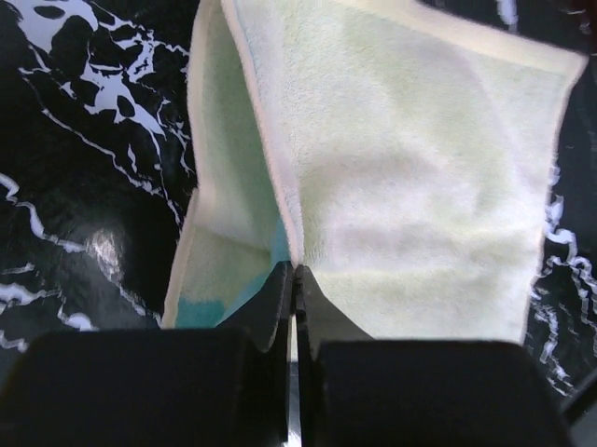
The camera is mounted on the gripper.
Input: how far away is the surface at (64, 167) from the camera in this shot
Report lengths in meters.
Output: ~0.158m.
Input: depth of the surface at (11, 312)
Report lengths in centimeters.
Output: ~16.4cm.
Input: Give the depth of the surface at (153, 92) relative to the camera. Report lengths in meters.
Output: ~0.163m.
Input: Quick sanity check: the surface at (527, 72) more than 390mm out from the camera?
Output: No.
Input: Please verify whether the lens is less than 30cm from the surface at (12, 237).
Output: Yes.
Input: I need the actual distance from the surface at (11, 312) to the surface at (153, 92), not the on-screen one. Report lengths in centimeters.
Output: ~11.9cm.
